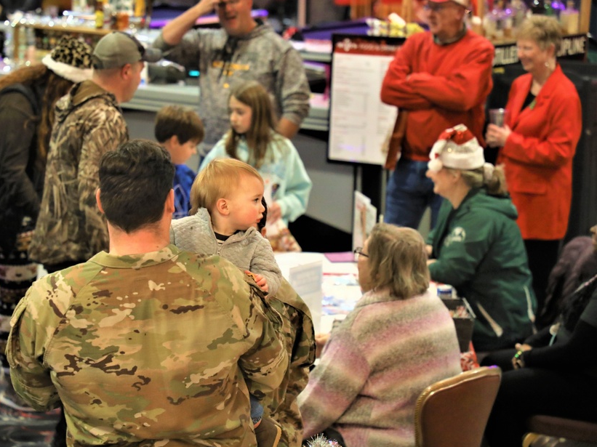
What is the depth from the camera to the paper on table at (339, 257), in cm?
802.5
